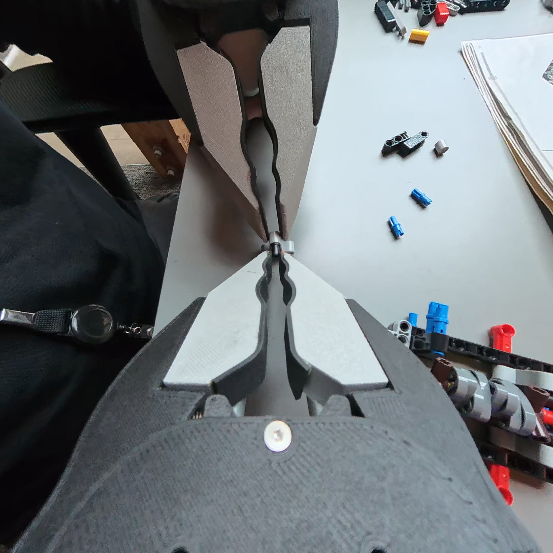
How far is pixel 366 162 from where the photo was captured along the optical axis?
0.618ft

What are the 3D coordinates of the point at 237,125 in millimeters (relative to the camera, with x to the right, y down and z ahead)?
(-20, -79, 121)

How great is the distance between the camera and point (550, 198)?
0.158 metres

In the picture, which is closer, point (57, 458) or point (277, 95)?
point (277, 95)

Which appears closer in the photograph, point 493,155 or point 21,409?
point 21,409

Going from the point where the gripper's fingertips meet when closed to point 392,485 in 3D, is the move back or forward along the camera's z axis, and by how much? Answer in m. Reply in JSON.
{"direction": "back", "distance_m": 0.110}

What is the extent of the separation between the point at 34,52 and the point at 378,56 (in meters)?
0.335

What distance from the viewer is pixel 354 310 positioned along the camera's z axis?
9.0 cm

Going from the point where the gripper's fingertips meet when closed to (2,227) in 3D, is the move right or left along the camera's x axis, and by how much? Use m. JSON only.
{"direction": "left", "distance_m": 0.175}

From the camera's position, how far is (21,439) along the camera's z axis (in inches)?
6.01

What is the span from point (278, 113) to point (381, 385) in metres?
0.129

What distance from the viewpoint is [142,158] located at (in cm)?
112.6

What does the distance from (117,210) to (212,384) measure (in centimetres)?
26.2

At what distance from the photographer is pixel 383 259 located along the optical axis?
6.37 inches

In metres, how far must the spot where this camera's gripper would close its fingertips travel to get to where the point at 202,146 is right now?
0.074

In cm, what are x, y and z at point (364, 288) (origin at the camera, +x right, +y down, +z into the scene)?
(5.9, 0.8, 15.6)

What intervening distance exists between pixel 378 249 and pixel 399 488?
0.470 feet

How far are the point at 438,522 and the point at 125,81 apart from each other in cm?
38.3

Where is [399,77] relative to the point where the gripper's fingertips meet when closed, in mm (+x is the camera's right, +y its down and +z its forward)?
(114, -170, 62)

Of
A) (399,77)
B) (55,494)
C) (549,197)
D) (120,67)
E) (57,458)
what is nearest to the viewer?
(55,494)

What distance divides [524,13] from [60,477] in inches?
23.84

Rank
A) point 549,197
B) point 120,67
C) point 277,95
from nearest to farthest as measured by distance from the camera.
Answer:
point 277,95 < point 549,197 < point 120,67

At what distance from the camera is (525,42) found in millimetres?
215

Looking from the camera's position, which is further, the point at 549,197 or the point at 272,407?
the point at 549,197

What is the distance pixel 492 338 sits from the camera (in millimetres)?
140

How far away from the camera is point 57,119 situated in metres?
0.251

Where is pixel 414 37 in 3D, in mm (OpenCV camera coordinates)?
(134, -231, 224)
